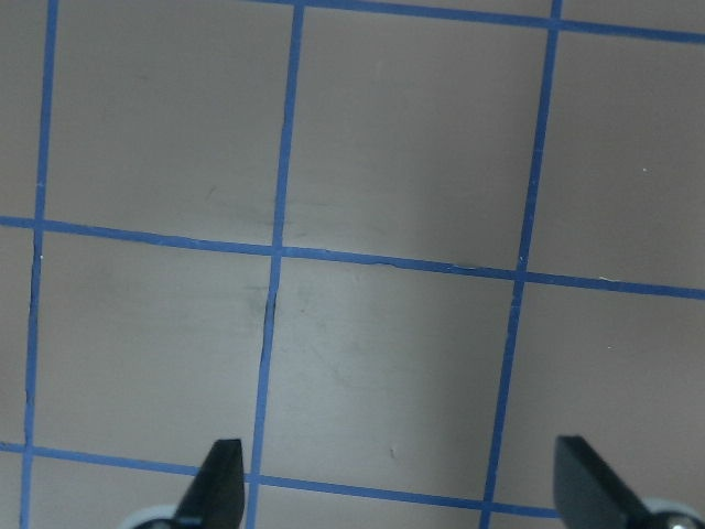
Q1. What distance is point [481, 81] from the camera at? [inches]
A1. The camera is 19.0 inches from point [481, 81].

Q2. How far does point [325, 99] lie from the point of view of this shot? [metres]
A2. The camera is 0.490 metres from point [325, 99].

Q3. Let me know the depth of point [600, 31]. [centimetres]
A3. Looks like 47.6 centimetres.

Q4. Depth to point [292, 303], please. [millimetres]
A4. Maybe 509 millimetres.

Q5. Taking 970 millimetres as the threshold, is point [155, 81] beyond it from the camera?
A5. no

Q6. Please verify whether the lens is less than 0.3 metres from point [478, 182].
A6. no

